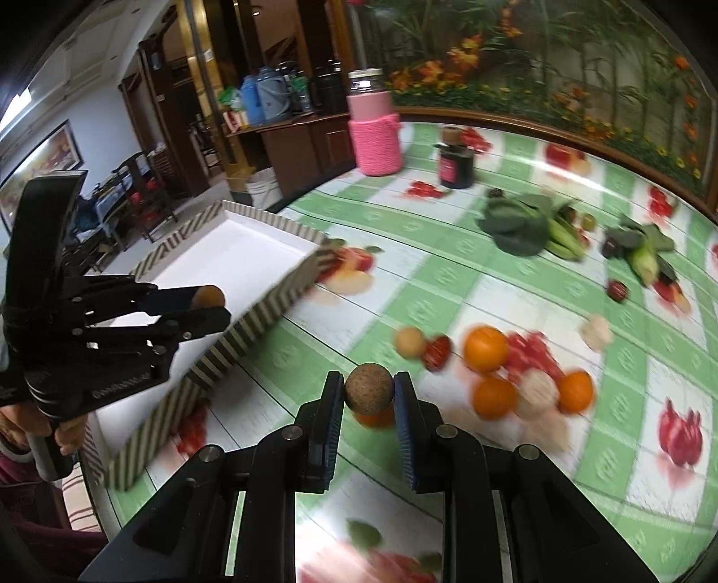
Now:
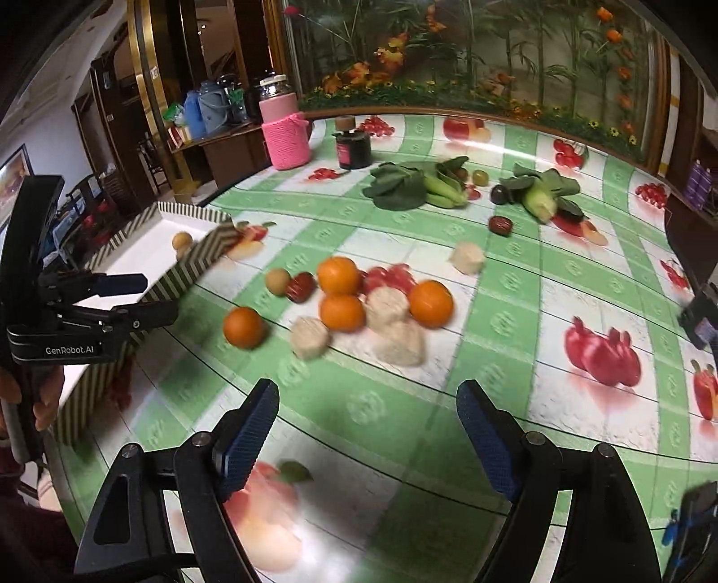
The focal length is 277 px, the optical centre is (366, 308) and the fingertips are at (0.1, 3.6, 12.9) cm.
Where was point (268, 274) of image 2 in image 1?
[398, 331]
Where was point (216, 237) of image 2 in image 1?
[313, 262]
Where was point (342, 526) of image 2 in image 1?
out of view
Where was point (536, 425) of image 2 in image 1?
[629, 506]
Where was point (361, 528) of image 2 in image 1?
out of view
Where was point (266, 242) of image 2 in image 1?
[375, 275]
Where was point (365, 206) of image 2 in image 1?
[484, 244]
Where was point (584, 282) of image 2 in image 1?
[675, 358]
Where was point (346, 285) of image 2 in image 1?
[496, 362]
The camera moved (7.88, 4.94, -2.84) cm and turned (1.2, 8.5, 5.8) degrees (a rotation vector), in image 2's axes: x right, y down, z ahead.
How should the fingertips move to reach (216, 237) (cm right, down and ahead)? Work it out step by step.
Same point in image 1: (313, 262)
Lens distortion: too large to triangulate
Estimated depth ≈ 26.5 cm
Right of the camera ≈ -16.6 cm
Down from the camera ≈ -7.9 cm
Offset = (right, down, depth) − fingertips = (-16.6, -7.9, 26.5) − (0.1, 3.6, 12.9) = (-16.7, -11.5, 13.6) cm
If I closed now, would that point be between the fingertips? no
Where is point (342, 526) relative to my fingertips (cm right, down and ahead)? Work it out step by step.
Same point in image 1: out of view, so can't triangulate
Estimated depth ≈ 11.2 cm
Right of the camera ≈ -1.3 cm
Down from the camera ≈ 11.5 cm
Offset = (right, down, depth) − fingertips = (-1.3, 11.5, 11.2) − (0.1, 3.6, 12.9) = (-1.4, 7.9, -1.7) cm
If I closed now, would that point be between the fingertips? no
